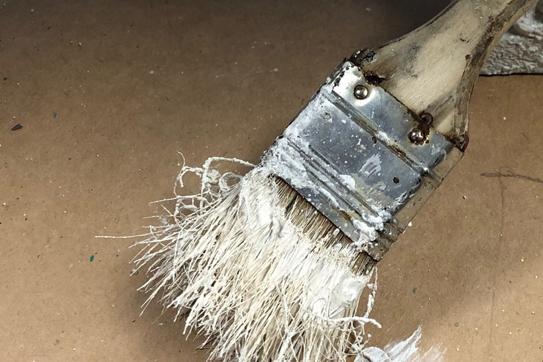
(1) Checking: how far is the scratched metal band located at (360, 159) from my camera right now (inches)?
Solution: 12.3in
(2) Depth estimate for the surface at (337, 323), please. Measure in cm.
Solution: 31.0cm
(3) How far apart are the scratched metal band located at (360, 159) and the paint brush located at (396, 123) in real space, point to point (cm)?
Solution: 1.2cm
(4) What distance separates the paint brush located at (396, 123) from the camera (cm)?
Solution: 31.6cm
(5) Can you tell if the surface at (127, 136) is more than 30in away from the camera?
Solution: nope
